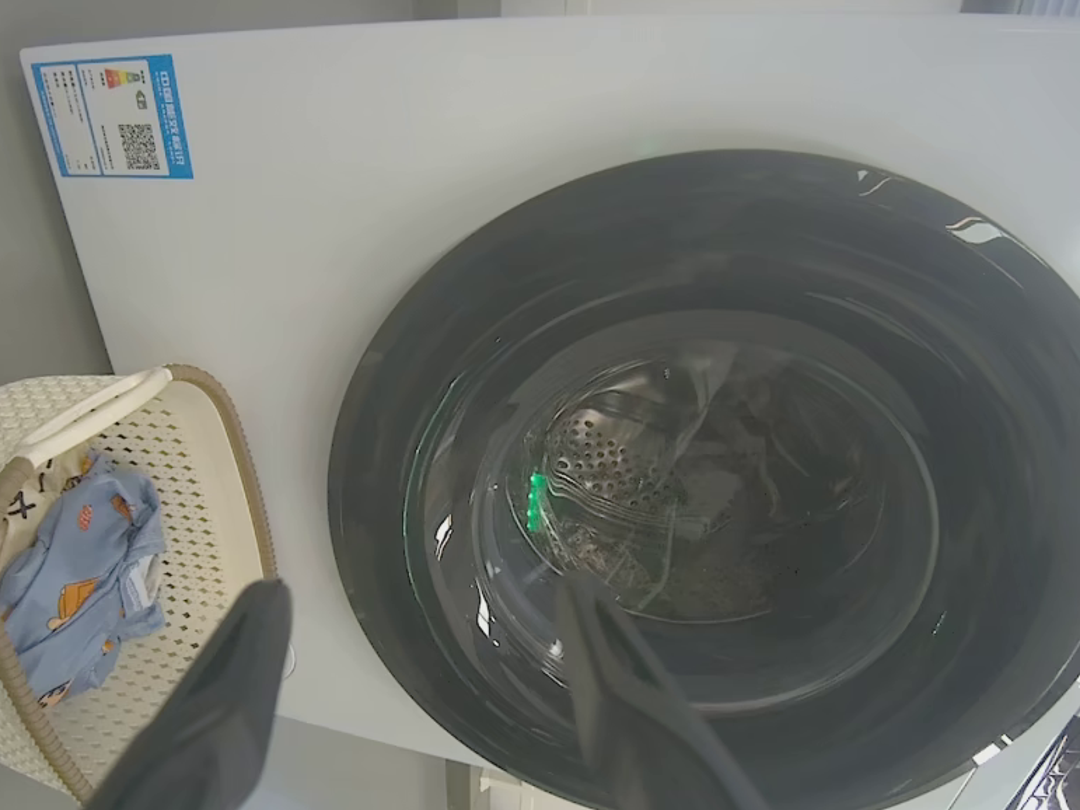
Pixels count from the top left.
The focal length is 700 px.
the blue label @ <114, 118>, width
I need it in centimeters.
roughly 6.5cm
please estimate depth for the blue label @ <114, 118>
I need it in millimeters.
roughly 407mm
